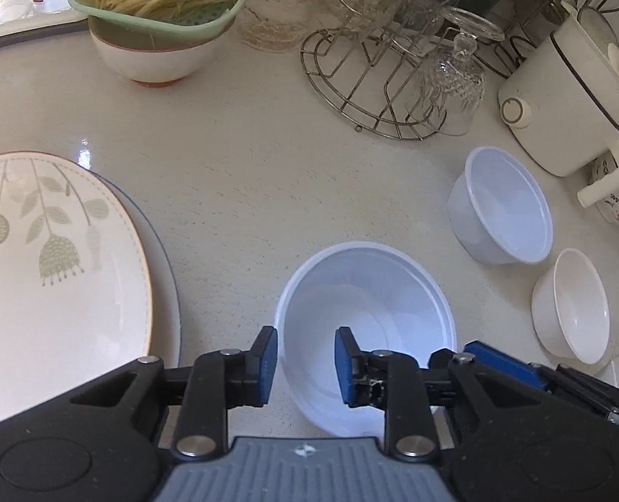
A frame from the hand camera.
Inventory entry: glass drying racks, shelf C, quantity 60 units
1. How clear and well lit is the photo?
It is fairly clear and lit well enough to see the objects, though a little soft.
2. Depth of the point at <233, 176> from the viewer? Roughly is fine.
The camera is 10 inches from the point at <233, 176>.
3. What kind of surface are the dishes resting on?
They are on a smooth, pale, off-white surface like a countertop or tabletop.
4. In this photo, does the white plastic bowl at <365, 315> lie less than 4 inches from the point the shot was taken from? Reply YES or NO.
NO
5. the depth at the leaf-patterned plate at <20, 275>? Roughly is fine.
The camera is 7 inches from the leaf-patterned plate at <20, 275>.
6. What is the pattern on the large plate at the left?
Grey-green leaves and flowers
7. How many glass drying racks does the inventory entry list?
60 units
